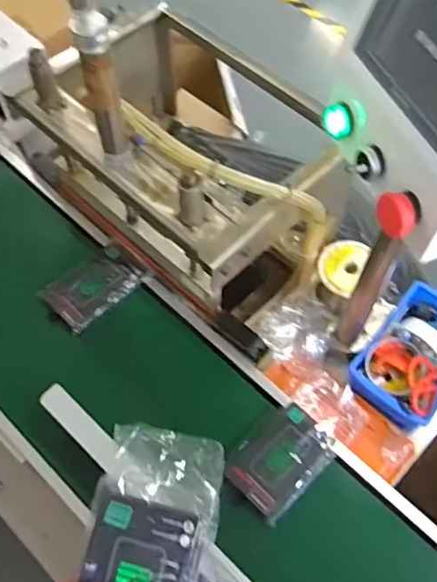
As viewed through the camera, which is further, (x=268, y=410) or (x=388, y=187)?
(x=268, y=410)

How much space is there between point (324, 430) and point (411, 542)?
0.555 feet

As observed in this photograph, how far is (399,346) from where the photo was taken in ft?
2.638

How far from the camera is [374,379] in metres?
0.815

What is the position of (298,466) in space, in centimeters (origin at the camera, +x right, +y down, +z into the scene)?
(10.0, 21.9, 67.9)

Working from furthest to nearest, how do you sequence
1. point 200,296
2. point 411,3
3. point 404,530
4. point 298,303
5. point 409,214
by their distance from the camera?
point 298,303
point 200,296
point 404,530
point 409,214
point 411,3

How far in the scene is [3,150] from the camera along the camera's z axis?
95.2 centimetres

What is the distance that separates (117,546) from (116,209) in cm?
51.8

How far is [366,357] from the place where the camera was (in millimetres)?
808

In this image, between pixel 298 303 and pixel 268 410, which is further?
pixel 298 303

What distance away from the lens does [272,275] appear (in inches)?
35.04

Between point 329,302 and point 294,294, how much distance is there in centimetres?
6.6

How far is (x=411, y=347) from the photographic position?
2.627ft

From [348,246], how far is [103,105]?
434 mm

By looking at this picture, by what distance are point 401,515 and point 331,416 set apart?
0.148 m

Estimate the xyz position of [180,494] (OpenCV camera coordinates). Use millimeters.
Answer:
(-29, 156, 417)

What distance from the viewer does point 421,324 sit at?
31.11 inches

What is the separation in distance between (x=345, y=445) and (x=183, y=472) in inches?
12.95

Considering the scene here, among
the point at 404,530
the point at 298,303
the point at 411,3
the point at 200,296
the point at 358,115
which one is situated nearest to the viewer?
the point at 411,3

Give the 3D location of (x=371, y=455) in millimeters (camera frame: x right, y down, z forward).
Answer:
(215, 232, 762)

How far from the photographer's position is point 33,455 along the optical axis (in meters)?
0.716

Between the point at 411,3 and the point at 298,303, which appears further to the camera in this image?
the point at 298,303

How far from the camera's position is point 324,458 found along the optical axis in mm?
688
